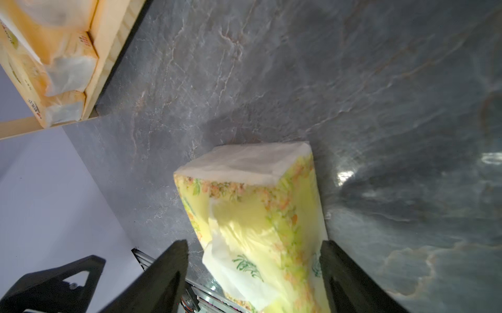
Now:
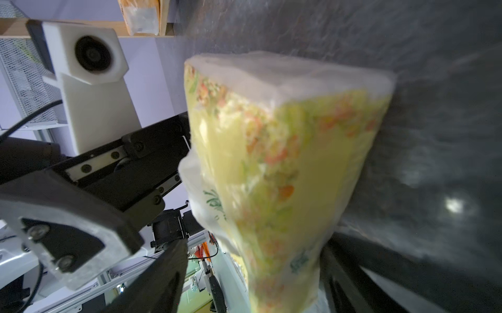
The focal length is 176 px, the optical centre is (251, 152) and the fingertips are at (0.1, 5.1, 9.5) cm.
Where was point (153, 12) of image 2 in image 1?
[79, 104]
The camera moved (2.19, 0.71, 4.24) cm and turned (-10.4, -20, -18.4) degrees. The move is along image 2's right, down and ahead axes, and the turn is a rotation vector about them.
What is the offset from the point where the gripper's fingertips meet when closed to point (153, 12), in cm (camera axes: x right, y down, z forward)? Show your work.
In image 1: (79, 104)
Lens distortion: small, but non-square pixels can throw off triangulation
Depth by eye ≈ 21.2 cm
Right of the camera ≈ -11.8 cm
Down from the camera ≈ -15.8 cm
Offset = (right, down, depth) - fingertips = (-11.8, -15.8, 21.2) - (0.1, 5.1, 9.5) = (-11.9, -20.9, 11.7) cm
Between the fingers? no
